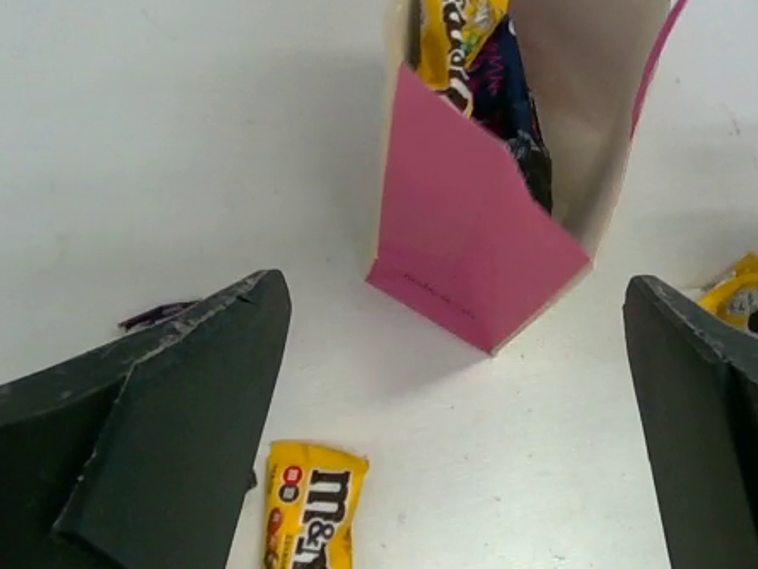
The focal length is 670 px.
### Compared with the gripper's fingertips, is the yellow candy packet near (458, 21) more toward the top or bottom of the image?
top

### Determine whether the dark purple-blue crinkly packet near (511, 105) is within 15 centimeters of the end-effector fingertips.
no

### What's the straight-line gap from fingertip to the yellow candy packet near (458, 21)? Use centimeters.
23.3 centimeters

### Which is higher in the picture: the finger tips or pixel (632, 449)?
the finger tips

